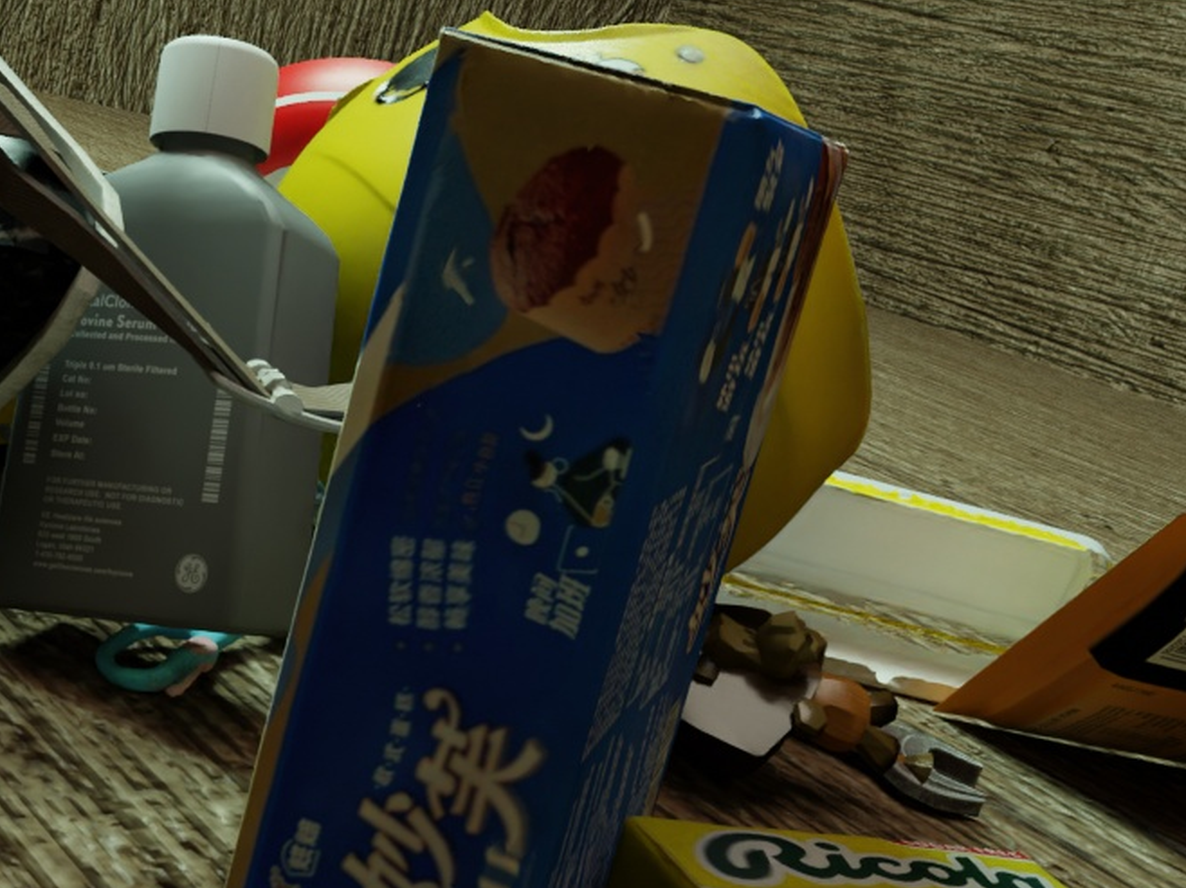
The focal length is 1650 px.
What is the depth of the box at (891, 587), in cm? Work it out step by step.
Opposite edges: (722, 600), (1105, 555)
True size ≈ 16.4 cm
Apparent size = √((1105 - 722)² + (600 - 555)²) = 386 px
Distance from the camera = focal length · true size / apparent size = 1650 · 16.4 / 386 = 70.1 cm
